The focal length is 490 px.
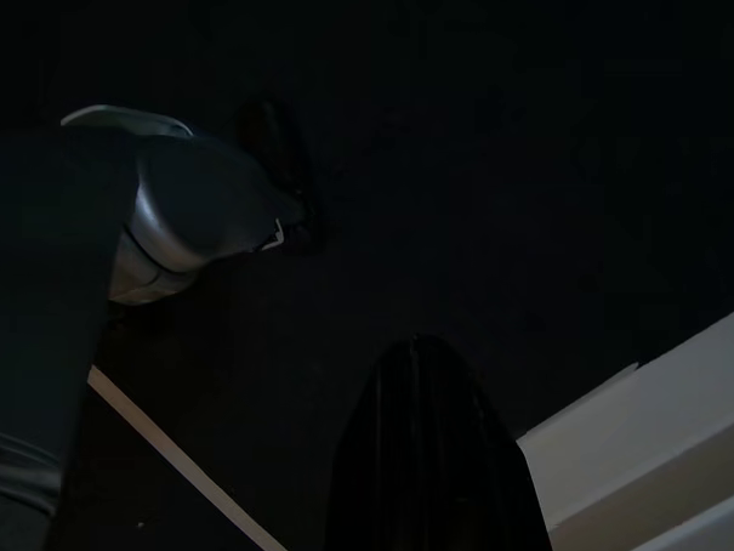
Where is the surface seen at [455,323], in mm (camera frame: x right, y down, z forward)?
(111, 60, 613)

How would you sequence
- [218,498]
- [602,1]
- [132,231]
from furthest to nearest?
[218,498], [602,1], [132,231]

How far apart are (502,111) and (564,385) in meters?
0.350

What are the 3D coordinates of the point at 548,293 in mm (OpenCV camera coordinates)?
(226, 21, 603)

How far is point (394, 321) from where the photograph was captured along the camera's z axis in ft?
2.016

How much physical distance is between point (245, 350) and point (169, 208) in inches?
17.71

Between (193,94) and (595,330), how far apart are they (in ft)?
1.828

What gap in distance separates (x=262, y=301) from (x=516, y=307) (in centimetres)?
31.9

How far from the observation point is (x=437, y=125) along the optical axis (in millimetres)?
548

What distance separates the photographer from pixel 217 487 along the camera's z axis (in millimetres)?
764

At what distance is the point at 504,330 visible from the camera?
0.616 metres

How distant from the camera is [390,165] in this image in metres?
0.562

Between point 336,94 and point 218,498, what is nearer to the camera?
point 336,94

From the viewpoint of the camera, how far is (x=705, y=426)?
1.887ft

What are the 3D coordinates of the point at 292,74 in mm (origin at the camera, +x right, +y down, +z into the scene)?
(-82, -223, 537)

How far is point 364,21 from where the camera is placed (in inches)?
20.44

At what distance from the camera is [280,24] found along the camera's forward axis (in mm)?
522

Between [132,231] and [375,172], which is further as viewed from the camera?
[375,172]

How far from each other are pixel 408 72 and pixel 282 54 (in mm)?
140

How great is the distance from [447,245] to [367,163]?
137 millimetres

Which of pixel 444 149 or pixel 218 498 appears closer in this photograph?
pixel 444 149

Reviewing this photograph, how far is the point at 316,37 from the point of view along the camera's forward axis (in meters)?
0.525

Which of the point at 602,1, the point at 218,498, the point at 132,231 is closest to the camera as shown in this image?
the point at 132,231
